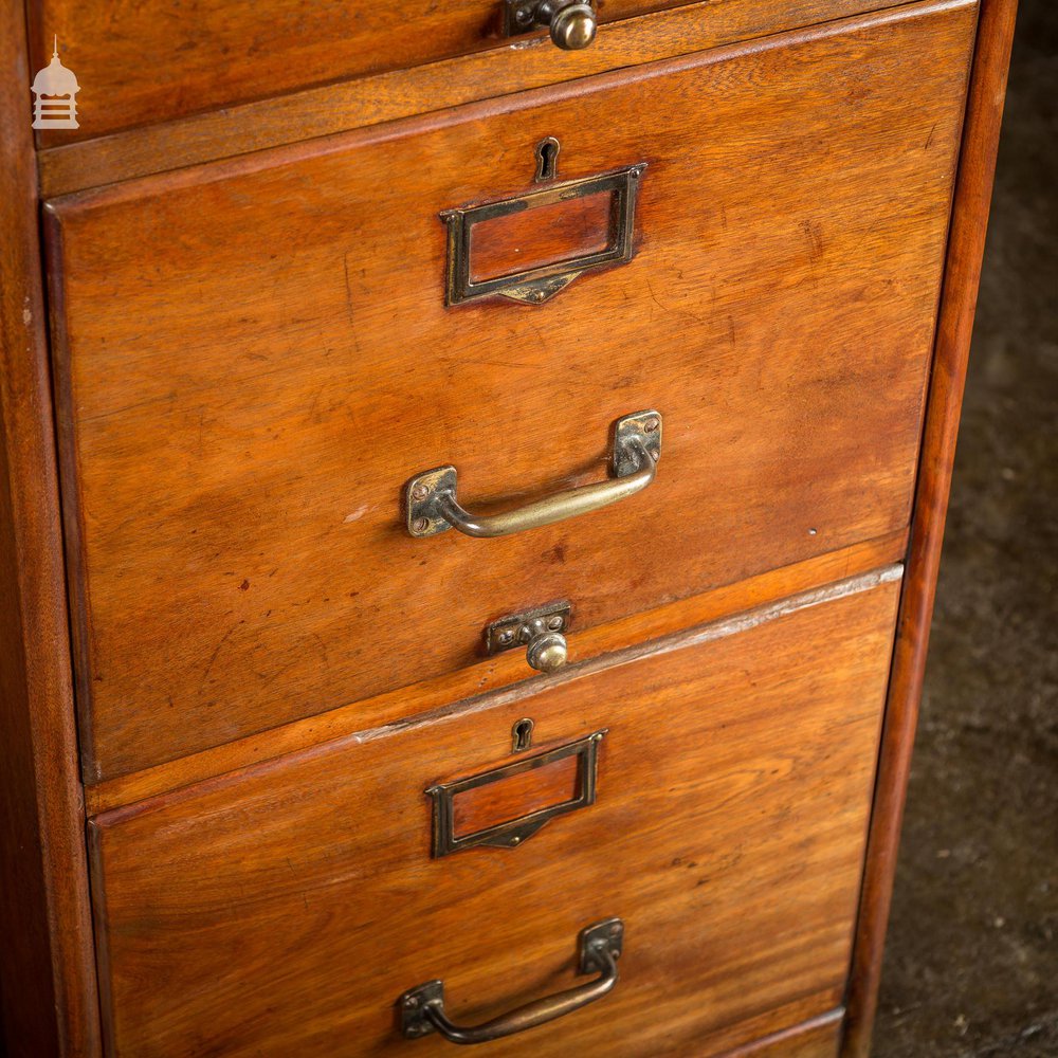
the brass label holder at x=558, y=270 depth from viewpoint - 118.4 cm
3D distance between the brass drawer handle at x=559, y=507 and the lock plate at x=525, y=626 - 8.3 cm
